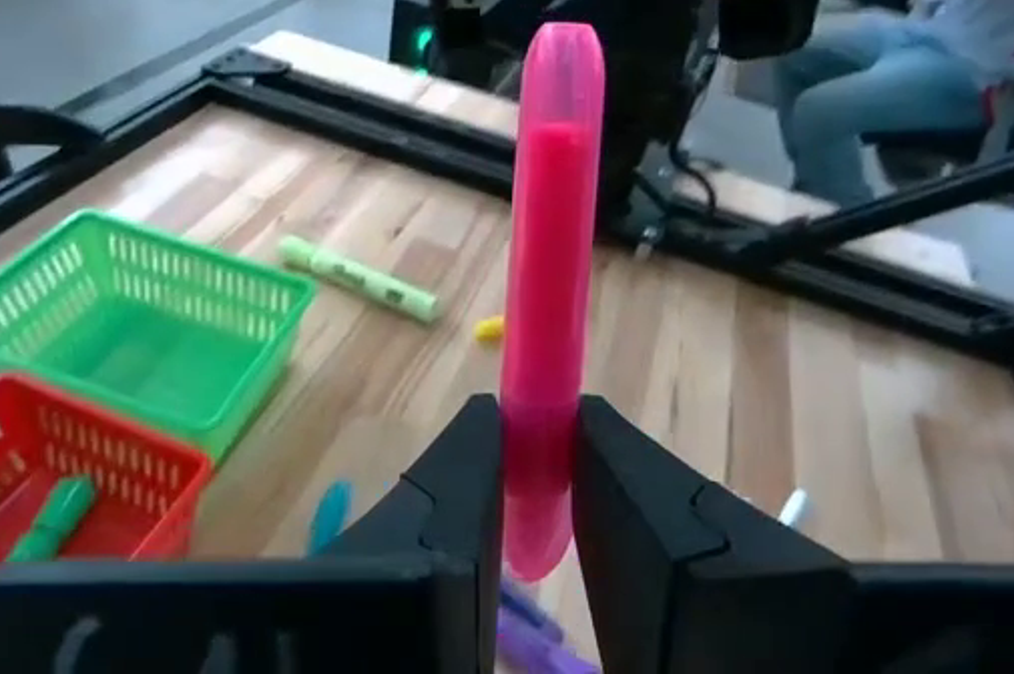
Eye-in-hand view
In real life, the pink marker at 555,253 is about 3.4 inches long.
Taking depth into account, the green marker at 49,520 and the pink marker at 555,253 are 11.9 inches apart.
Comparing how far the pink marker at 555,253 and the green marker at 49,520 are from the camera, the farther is the green marker.
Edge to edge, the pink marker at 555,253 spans 0.4 inches.
